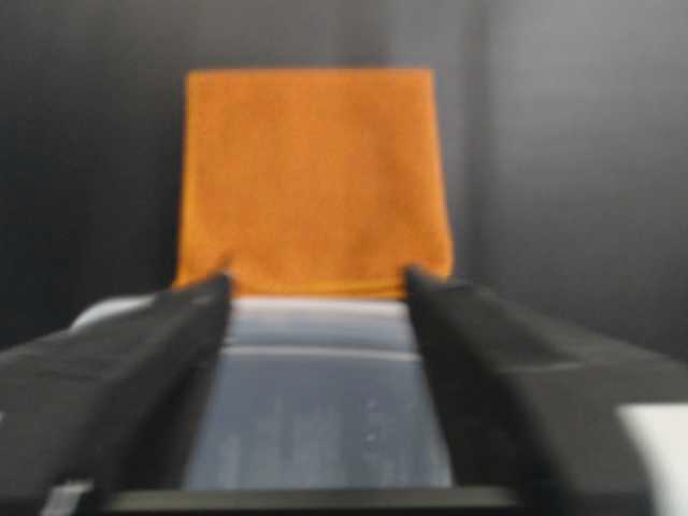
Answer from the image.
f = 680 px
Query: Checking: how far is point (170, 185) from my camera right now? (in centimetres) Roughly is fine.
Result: 40 centimetres, roughly.
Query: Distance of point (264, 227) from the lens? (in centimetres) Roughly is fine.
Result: 39 centimetres, roughly.
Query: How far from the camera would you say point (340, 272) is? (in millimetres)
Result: I'd estimate 383 millimetres.
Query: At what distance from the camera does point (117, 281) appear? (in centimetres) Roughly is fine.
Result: About 38 centimetres.
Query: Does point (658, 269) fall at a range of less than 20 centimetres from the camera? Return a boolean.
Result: False
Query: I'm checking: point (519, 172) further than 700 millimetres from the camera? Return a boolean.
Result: False
